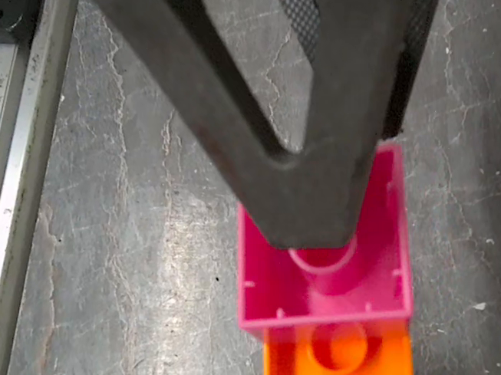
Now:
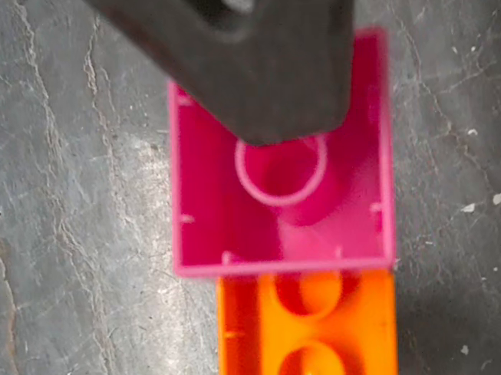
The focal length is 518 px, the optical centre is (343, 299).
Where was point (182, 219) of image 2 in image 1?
moved
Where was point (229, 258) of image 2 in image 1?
moved
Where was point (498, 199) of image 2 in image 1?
out of view
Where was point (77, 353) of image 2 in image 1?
out of view
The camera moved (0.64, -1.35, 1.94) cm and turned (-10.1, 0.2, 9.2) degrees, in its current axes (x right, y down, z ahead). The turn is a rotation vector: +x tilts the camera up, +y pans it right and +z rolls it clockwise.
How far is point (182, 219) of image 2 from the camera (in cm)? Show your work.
Same point in image 1: it moved, so can't triangulate
Estimated depth ≈ 7.7 cm
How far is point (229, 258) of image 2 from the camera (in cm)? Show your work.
Same point in image 1: it moved, so can't triangulate
Estimated depth ≈ 8.3 cm
